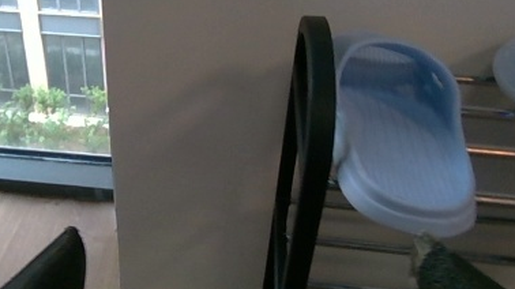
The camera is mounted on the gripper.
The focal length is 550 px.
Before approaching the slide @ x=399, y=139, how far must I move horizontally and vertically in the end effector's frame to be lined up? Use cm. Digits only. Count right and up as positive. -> (12.9, -11.6)
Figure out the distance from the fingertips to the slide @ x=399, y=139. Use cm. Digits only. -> 29.0
